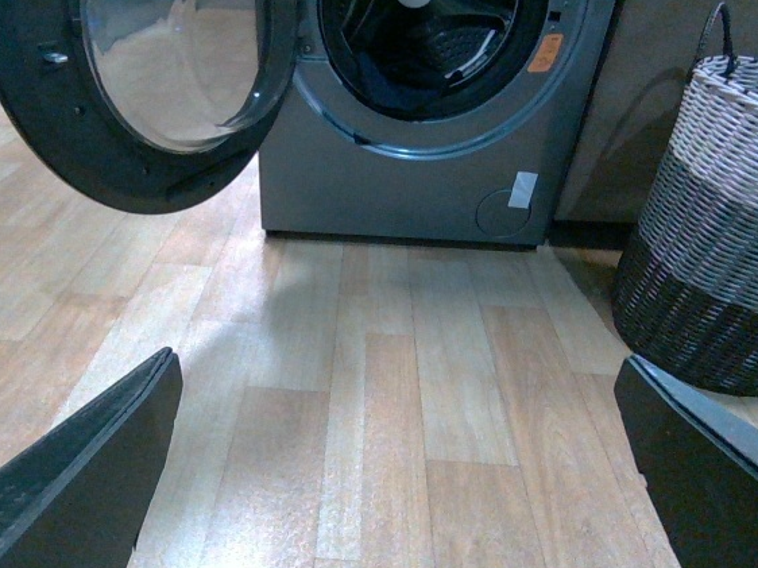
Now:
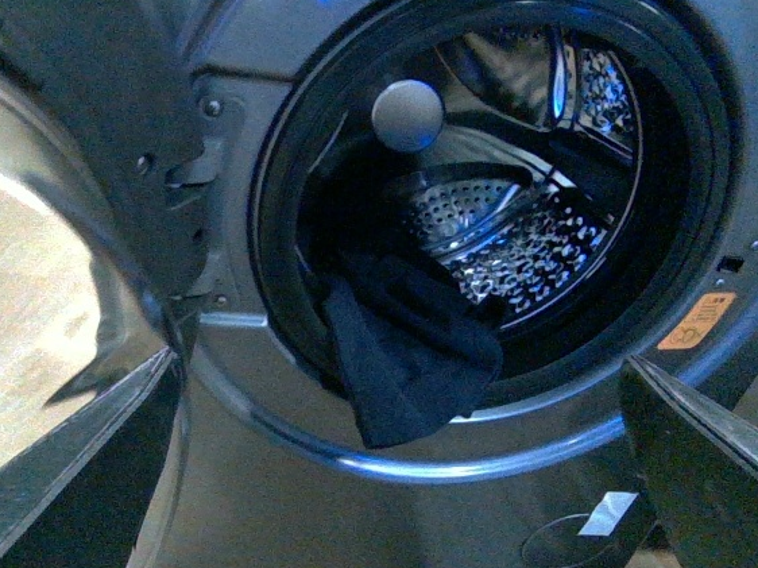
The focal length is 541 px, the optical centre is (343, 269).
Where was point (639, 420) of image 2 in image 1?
on the gripper
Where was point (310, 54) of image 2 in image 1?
out of view
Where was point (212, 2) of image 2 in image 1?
out of view
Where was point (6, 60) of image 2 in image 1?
out of view
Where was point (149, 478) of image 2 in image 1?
on the gripper
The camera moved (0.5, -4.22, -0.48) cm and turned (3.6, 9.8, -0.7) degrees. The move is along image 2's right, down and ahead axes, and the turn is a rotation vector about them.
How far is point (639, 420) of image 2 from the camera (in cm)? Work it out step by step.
In image 1: it moves with the camera, so can't triangulate
Depth by eye ≈ 9.1 cm
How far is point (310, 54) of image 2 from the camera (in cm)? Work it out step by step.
In image 1: out of view, so can't triangulate
Depth by eye ≈ 32.7 cm
